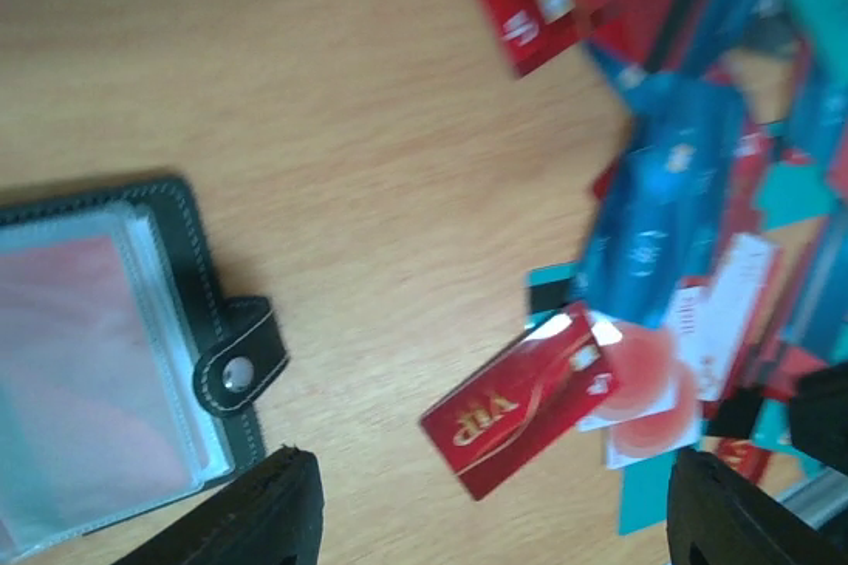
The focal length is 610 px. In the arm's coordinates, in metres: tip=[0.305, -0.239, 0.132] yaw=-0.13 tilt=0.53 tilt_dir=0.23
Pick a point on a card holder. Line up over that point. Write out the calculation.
Card holder: pixel (135, 372)
Where the gripper would land: (312, 274)
Offset right in the image ≈ -0.056 m
Offset up in the image ≈ -0.020 m
Image right, in the arm's axes = (cos(yaw), sin(yaw)) = (cos(-0.13), sin(-0.13)) = (0.992, -0.130)
Image up, in the arm's axes = (-sin(yaw), cos(yaw)) = (0.130, 0.992)
Move = offset right × image right + offset up × image up = -0.056 × (0.992, -0.130) + (-0.020) × (0.130, 0.992) = (-0.058, -0.013) m
Goal = tip + move = (0.305, -0.239) + (-0.058, -0.013) = (0.247, -0.252) m
Length of the move = √((-0.058)² + (-0.013)²) = 0.059 m
Lined up before moving (within 0.02 m)? 0.059 ≥ 0.02, so no
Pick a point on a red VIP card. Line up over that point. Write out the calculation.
Red VIP card: pixel (520, 403)
Where the gripper would land: (312, 274)
Offset right in the image ≈ 0.082 m
Offset up in the image ≈ -0.067 m
Image right, in the arm's axes = (cos(yaw), sin(yaw)) = (cos(-0.13), sin(-0.13)) = (0.992, -0.130)
Image up, in the arm's axes = (-sin(yaw), cos(yaw)) = (0.130, 0.992)
Move = offset right × image right + offset up × image up = 0.082 × (0.992, -0.130) + (-0.067) × (0.130, 0.992) = (0.073, -0.077) m
Goal = tip + move = (0.305, -0.239) + (0.073, -0.077) = (0.378, -0.316) m
Length of the move = √(0.073² + (-0.077)²) = 0.106 m
Lined up before moving (within 0.02 m)? 0.106 ≥ 0.02, so no
